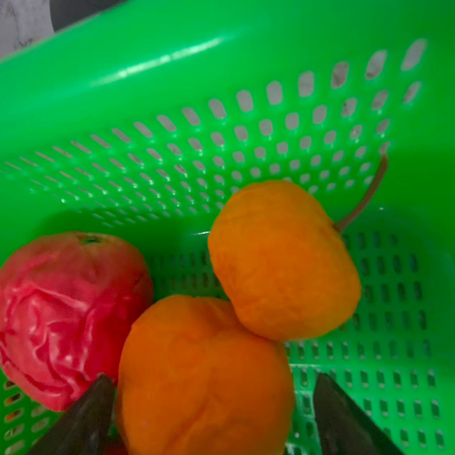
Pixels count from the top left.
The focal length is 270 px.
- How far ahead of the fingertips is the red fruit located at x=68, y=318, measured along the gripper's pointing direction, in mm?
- approx. 14 mm
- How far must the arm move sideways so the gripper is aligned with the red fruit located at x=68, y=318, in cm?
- left by 5.2 cm
